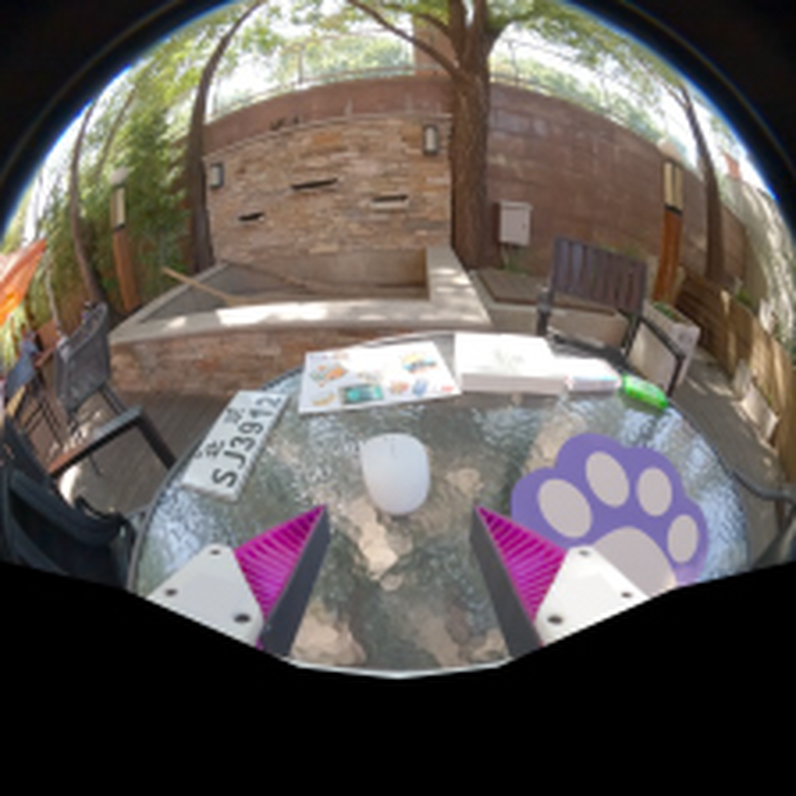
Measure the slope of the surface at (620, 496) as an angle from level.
1 deg.

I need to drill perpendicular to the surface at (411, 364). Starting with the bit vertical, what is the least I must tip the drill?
1 deg.

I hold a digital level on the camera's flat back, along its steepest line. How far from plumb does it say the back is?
39 deg.

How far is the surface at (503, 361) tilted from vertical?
89 deg.

